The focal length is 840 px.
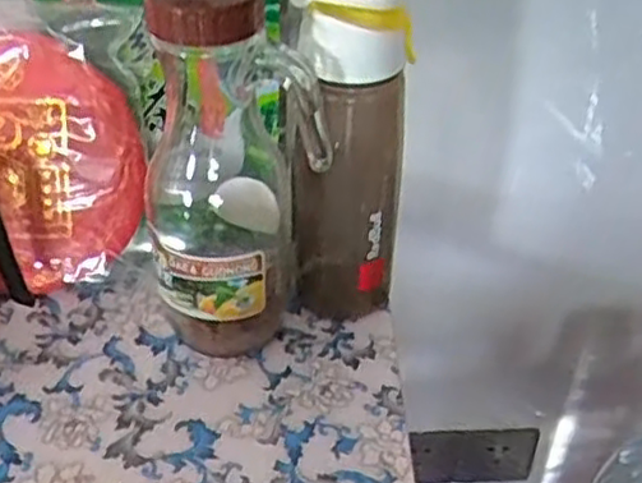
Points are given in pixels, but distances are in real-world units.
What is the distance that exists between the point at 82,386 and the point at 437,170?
0.311 metres

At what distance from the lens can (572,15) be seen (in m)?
0.665

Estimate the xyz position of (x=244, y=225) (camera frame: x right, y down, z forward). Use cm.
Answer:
(-5.4, -1.1, 59.2)

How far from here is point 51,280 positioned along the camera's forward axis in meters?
0.618

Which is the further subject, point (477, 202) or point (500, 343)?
point (500, 343)

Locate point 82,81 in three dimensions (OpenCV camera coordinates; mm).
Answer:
(-162, -109, 568)

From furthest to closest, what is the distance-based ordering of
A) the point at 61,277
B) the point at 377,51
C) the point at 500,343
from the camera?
the point at 500,343 → the point at 61,277 → the point at 377,51

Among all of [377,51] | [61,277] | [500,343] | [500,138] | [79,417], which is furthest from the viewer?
[500,343]

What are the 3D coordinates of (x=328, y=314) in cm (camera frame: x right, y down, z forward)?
(0.6, 5.4, 61.8)

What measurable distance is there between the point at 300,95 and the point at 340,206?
0.527 feet

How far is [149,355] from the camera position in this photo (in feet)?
1.908

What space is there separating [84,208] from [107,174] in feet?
0.101

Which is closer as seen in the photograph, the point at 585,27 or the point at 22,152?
the point at 22,152

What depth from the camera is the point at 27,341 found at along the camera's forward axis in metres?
0.590

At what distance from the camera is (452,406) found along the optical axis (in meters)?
0.859

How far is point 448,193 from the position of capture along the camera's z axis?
68.6 centimetres

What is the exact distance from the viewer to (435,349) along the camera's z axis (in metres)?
0.801

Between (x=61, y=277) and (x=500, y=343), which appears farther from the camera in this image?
(x=500, y=343)

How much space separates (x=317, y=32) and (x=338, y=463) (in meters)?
0.259

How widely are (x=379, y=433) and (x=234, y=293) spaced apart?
12.8 cm

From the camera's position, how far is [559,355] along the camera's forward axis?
826 mm

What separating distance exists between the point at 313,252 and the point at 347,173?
3.37 inches

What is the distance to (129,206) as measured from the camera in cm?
61.2
